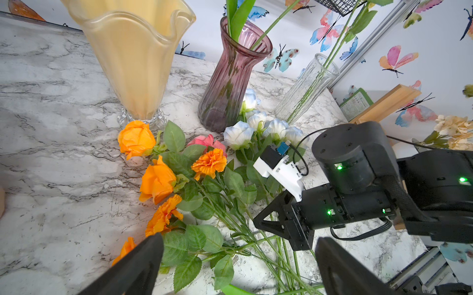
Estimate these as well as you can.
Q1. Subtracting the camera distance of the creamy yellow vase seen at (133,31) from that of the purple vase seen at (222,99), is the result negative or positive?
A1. Positive

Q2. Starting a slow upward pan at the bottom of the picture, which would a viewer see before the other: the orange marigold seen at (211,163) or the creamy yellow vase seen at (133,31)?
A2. The orange marigold

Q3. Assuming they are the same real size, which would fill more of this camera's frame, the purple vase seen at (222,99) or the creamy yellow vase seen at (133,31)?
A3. The creamy yellow vase

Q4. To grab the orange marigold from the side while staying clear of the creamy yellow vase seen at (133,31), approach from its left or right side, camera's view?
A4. Right

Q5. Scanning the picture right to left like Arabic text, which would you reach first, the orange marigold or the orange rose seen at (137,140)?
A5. The orange marigold

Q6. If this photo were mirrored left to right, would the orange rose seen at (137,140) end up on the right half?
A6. Yes

